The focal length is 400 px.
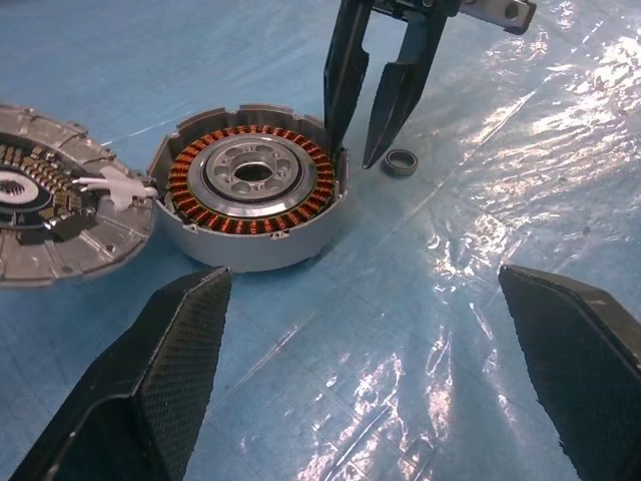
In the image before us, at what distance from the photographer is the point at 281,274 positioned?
0.18 m

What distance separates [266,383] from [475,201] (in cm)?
14.8

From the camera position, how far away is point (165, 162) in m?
0.19

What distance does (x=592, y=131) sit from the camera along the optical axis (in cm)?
26.7

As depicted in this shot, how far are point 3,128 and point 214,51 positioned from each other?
215mm

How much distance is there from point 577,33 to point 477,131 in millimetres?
220

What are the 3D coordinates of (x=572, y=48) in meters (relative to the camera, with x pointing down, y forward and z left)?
(-0.175, 0.351, -0.227)

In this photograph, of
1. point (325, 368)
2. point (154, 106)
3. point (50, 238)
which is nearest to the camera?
point (50, 238)

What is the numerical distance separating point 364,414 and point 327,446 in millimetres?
18

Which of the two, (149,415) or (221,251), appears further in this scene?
(221,251)

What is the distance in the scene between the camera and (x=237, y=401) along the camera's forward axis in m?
0.14

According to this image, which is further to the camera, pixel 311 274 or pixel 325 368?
pixel 311 274

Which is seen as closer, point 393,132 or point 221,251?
point 221,251

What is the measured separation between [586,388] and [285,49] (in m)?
0.32

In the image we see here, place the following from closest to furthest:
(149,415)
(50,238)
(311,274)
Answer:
(149,415)
(50,238)
(311,274)

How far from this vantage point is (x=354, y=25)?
0.557 feet

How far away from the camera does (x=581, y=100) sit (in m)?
0.29

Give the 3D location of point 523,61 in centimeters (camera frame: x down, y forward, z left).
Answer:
(-15.3, 32.8, -17.1)

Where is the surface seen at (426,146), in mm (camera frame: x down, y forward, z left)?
(-60, 248, -66)

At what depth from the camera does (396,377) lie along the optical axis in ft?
0.51

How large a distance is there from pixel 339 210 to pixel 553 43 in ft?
1.04

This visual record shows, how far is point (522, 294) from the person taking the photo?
9.5cm

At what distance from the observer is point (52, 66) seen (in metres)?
0.29
